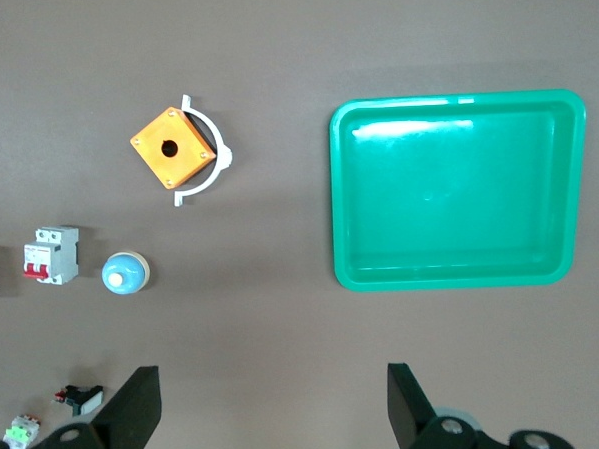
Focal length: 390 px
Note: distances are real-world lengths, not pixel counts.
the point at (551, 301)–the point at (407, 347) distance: 22.3 centimeters.
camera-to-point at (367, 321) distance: 58.5 centimeters.
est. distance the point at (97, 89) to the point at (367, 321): 51.0 centimeters.
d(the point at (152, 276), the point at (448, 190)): 45.1 centimeters.
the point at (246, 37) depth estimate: 51.6 centimeters.
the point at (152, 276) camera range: 58.2 centimeters.
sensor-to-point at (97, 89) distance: 53.4 centimeters.
